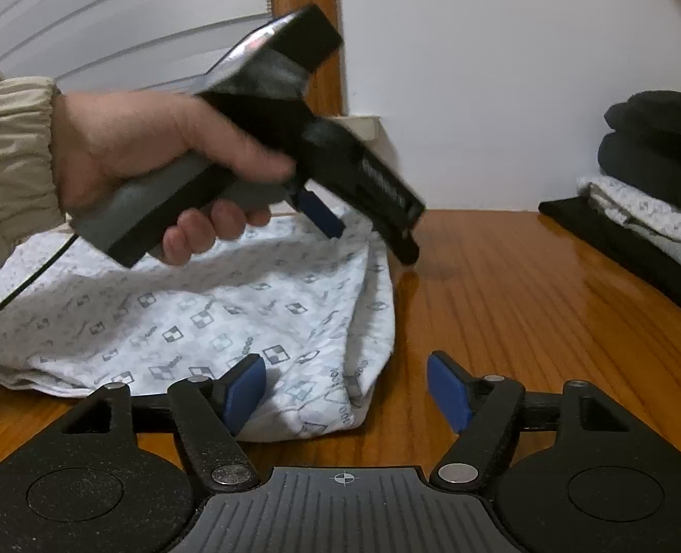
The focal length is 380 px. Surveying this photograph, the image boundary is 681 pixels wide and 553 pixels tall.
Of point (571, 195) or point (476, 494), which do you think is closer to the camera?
point (476, 494)

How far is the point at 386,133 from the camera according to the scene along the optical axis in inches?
16.87

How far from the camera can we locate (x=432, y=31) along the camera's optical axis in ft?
1.230

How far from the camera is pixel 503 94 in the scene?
15.49 inches

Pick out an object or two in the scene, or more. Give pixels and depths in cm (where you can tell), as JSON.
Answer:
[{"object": "shutter", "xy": [81, 4], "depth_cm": 43.2}, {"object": "wooden table", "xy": [519, 297], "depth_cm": 23.2}, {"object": "cable", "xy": [25, 284]}]

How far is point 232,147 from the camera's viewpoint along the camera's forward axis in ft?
0.620

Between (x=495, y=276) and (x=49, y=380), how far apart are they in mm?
287

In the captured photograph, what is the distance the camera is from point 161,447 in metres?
0.124

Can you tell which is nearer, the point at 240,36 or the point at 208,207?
the point at 208,207

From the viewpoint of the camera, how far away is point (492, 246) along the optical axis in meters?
0.325

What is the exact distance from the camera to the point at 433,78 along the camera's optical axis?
15.65 inches

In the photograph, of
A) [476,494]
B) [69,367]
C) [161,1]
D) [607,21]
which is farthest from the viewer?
[161,1]

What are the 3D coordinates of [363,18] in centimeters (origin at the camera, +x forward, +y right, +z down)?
(37.7, 2.6, -30.1)

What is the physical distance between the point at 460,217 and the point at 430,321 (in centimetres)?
24.2

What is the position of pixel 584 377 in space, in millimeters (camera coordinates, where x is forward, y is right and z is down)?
(153, 117, 48)

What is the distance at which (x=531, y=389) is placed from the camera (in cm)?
15.2

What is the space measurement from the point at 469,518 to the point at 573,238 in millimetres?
374

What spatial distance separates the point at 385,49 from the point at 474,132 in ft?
0.473
